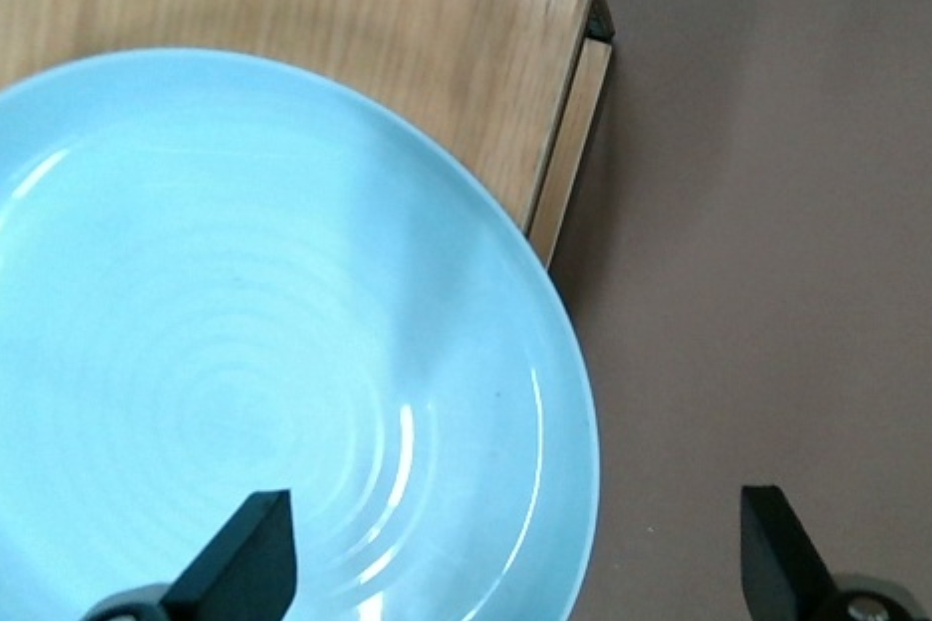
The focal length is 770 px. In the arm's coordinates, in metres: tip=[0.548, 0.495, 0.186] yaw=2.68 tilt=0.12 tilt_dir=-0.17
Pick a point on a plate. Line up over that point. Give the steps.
Plate: at (188, 339)
Spot straight below the gripper: (529, 468)
Gap right in the picture ≈ -0.084 m
Gap up in the picture ≈ 0.028 m
Picture right, in the arm's axes = (cos(yaw), sin(yaw)) = (cos(2.68), sin(2.68)) = (-0.895, 0.445)
Picture up, in the arm's axes = (-sin(yaw), cos(yaw)) = (-0.445, -0.895)
Move = gap right × picture right + gap up × picture up = -0.084 × (-0.895, 0.445) + 0.028 × (-0.445, -0.895) = (0.063, -0.062) m
Goal = tip + move = (0.548, 0.495) + (0.063, -0.062) = (0.611, 0.433) m
Length of the move = √(0.063² + (-0.062)²) = 0.088 m
Lined up to begin with (within 0.02 m)? 0.088 ≥ 0.02, so no
